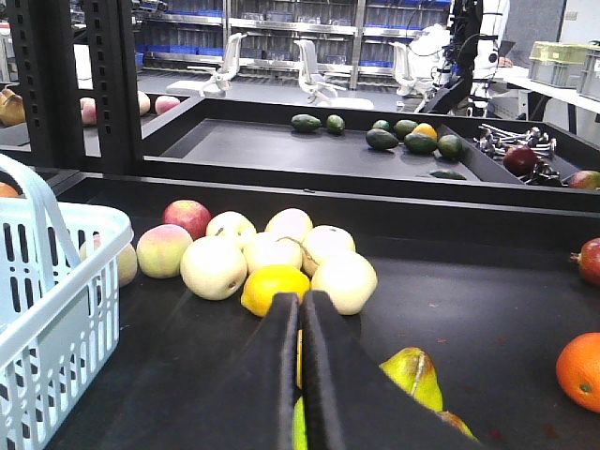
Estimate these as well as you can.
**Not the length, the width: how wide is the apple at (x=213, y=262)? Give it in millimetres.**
~81 millimetres

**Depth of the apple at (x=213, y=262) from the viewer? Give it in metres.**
~0.590 metres

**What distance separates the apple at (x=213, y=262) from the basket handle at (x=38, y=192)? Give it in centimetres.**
~27.9 centimetres

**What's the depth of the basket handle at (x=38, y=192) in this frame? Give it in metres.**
~0.334 metres

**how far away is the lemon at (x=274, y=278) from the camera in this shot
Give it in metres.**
~0.574 metres

